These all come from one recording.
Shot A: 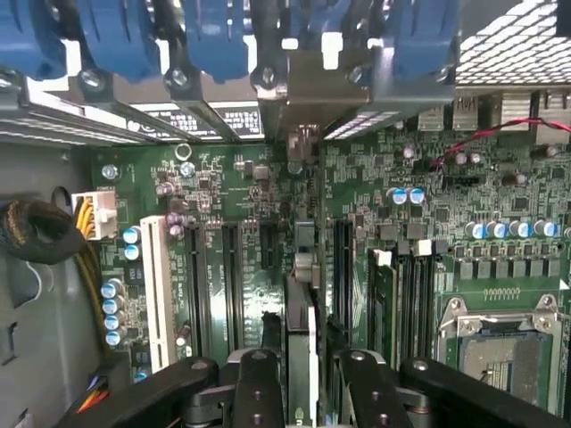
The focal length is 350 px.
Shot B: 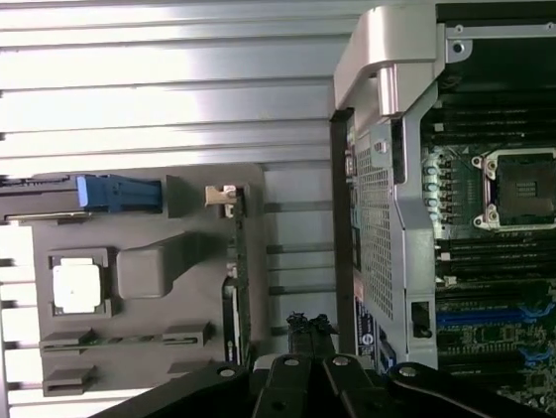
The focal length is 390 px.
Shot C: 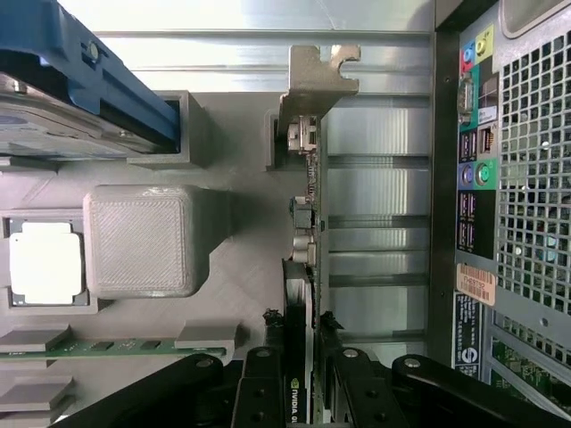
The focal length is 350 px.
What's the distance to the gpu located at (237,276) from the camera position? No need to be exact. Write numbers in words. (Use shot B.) two hundred ninety-three millimetres
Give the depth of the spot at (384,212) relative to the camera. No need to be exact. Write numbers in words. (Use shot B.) two hundred forty-four millimetres
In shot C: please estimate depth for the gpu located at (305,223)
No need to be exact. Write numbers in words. one hundred forty-eight millimetres
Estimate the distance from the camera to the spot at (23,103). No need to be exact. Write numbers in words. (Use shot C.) ninety-one millimetres
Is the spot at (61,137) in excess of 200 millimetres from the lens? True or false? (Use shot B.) true
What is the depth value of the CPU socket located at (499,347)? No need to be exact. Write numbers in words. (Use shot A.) two hundred seven millimetres
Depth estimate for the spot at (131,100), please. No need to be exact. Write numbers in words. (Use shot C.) one hundred twenty-nine millimetres
